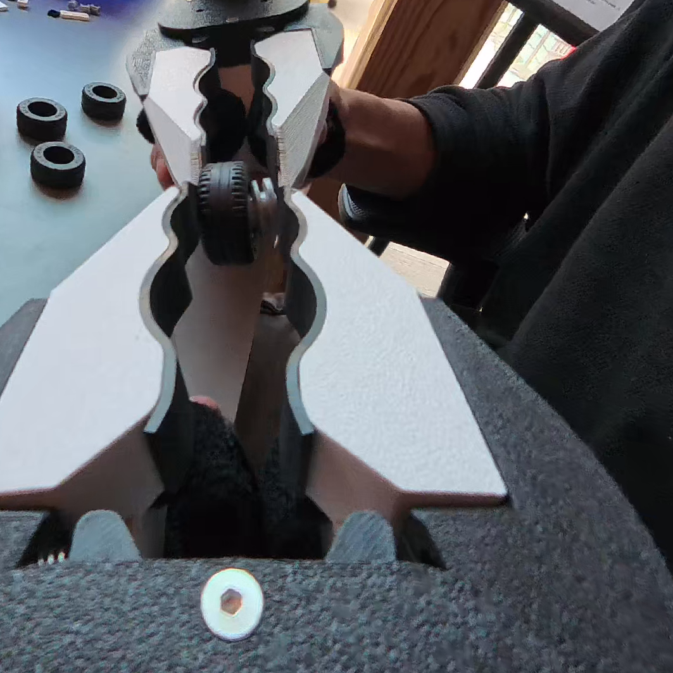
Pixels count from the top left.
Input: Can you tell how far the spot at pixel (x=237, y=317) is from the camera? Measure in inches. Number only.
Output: 10.3
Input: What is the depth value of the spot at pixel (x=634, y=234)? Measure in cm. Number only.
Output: 29.7
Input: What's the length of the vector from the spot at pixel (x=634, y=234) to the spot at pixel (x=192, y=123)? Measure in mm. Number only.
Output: 244
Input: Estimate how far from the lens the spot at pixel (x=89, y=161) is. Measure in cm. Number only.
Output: 28.1
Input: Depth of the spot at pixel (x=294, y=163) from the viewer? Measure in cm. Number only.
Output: 15.4
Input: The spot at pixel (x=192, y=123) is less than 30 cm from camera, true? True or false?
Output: true
